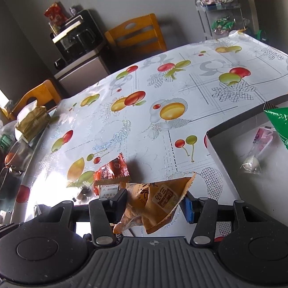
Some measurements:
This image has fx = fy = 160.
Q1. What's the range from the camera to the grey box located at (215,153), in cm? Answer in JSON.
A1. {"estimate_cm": 18.9}

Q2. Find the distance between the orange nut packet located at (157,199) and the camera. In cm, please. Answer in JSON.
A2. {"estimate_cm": 11.5}

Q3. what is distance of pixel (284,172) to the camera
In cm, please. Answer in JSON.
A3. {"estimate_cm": 15.4}

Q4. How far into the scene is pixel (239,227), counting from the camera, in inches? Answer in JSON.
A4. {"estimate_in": 2.2}

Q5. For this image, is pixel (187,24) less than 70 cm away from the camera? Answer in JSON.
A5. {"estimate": false}

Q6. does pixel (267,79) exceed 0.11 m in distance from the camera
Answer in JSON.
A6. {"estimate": true}

